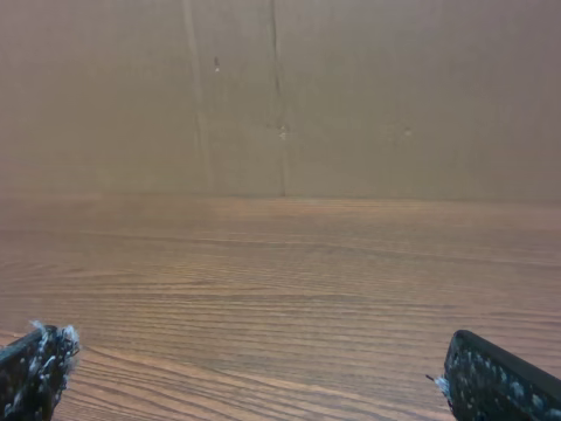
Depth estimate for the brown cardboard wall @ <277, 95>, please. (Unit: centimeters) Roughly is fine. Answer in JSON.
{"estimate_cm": 59}
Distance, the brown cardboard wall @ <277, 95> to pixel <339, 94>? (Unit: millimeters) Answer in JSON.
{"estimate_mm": 96}
